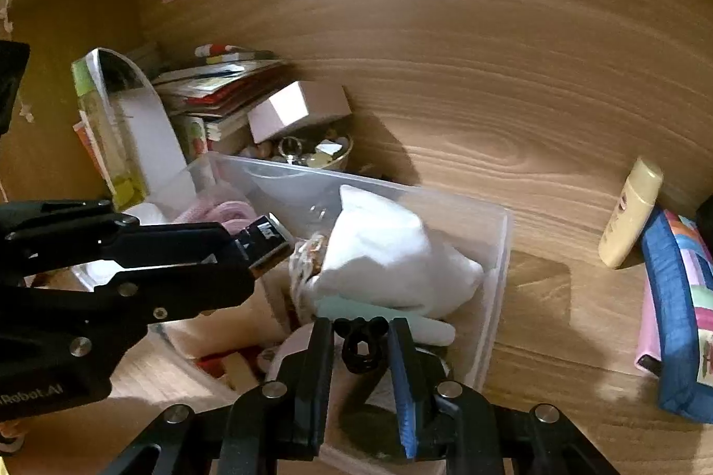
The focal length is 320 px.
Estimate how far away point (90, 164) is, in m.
0.333
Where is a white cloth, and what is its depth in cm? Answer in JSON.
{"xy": [384, 259], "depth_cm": 17.2}
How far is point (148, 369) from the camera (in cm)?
19.1
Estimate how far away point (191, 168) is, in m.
0.245
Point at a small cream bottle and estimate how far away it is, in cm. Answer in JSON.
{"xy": [629, 210], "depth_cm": 18.7}
